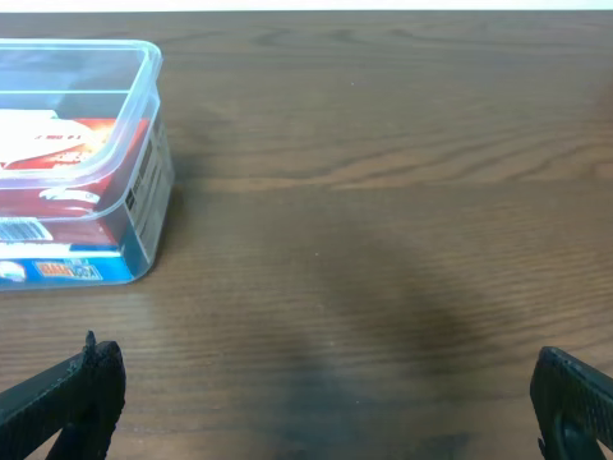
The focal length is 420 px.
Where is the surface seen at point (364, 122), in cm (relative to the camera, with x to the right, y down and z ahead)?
(5.4, -9.9, 37.9)

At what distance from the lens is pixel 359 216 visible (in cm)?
30.0

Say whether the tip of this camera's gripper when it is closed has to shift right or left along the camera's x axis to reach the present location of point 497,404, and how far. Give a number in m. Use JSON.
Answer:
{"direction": "right", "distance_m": 0.096}

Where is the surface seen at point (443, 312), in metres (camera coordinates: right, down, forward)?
(0.084, 0.050, 0.248)

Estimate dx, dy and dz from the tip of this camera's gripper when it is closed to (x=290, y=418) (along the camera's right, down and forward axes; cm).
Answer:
(-1.2, 6.0, 11.4)

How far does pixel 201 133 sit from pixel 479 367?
285 millimetres

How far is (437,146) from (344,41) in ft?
0.696

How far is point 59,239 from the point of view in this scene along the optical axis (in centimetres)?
23.0

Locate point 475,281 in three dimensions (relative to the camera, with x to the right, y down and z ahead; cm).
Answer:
(10.9, 3.3, 26.2)

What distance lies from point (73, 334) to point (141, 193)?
0.290 feet

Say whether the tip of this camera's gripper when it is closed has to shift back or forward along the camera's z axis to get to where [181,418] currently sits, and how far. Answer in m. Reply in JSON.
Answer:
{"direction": "forward", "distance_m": 0.115}

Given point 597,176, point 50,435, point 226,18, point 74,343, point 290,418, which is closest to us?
point 50,435

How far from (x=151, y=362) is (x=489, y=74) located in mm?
429

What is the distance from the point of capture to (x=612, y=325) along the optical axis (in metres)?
0.241

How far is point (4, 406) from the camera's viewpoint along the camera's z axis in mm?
72

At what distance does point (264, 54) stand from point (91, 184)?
1.049 feet

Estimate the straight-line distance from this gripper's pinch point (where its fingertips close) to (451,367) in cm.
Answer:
15.6

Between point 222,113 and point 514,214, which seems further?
point 222,113

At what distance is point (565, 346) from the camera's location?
0.232 metres

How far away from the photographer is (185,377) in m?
0.223

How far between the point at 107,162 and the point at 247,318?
4.43 inches

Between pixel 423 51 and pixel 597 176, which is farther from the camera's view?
pixel 423 51

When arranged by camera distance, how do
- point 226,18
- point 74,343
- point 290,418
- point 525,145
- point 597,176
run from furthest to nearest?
1. point 226,18
2. point 525,145
3. point 597,176
4. point 74,343
5. point 290,418

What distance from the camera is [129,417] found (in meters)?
0.211

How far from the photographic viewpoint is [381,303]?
252 mm

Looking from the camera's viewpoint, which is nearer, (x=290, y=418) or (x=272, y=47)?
(x=290, y=418)

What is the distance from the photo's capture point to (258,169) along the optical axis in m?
0.335
